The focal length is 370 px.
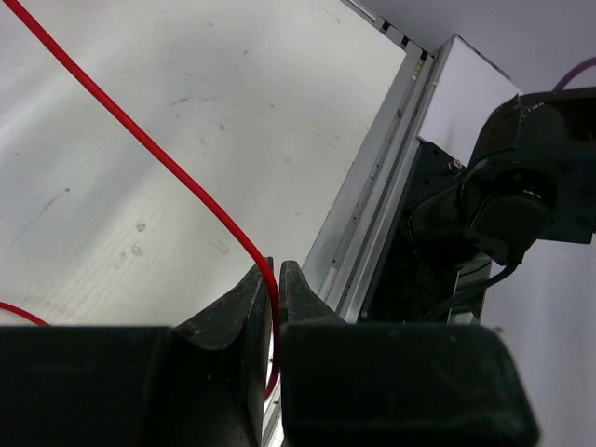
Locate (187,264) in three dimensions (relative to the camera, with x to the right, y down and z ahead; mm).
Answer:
(-66, 24, 235)

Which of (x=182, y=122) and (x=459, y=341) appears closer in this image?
(x=459, y=341)

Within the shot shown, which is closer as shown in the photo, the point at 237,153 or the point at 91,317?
the point at 91,317

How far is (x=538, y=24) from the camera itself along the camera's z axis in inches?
16.15

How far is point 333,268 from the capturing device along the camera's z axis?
28.6cm

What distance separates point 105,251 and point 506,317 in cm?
34.2

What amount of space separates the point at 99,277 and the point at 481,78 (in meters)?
0.470

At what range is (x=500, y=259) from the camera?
0.236 m

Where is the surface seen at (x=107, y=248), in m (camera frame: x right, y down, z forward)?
(-0.110, 0.013, 0.219)

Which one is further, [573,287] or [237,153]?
[573,287]

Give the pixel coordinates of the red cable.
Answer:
(168, 163)

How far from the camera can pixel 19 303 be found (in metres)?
0.193

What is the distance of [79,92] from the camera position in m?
0.245

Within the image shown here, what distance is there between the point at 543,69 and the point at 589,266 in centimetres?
24.3

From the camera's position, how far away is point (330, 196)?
0.978ft

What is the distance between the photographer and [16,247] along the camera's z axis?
0.201m

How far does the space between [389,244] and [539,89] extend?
0.347 m

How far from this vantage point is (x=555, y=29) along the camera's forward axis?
0.408 m
